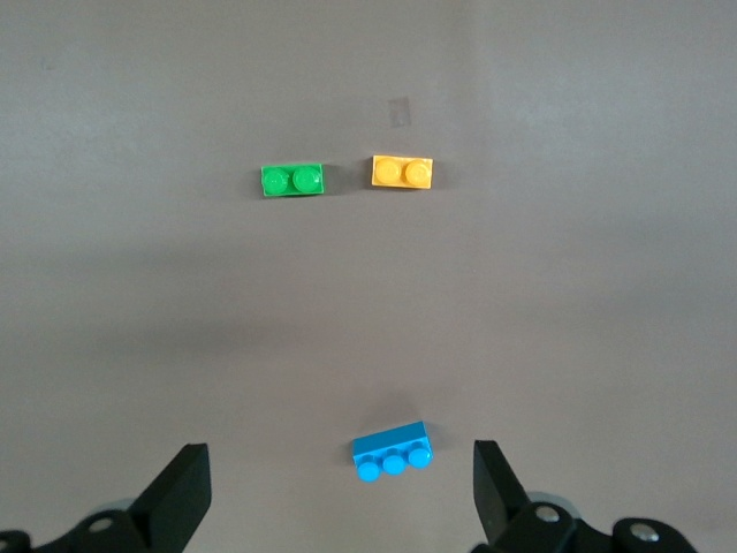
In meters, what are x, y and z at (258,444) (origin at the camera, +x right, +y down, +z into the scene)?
(-0.146, 0.209, 0.572)

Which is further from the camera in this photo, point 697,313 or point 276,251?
point 697,313

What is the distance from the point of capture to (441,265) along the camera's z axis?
1.736 feet

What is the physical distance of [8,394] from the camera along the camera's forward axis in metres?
0.541

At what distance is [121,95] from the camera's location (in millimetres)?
472

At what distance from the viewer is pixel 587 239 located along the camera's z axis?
0.529 m

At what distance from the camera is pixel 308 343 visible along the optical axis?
54.4 centimetres

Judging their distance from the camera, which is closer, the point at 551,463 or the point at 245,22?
the point at 245,22

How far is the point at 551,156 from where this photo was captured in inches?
19.91

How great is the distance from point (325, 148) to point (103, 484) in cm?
51.5

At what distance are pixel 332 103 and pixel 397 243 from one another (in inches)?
6.73

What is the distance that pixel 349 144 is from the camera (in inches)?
19.45

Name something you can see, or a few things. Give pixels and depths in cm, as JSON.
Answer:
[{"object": "blue brick", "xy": [392, 452], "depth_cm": 53.8}]

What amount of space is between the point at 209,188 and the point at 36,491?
0.457 meters

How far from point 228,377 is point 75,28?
0.411 metres

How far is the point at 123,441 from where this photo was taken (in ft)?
1.845

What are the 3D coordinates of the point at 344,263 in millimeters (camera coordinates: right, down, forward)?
(-32, -21, 524)

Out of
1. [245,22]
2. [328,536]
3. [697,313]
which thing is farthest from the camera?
[328,536]
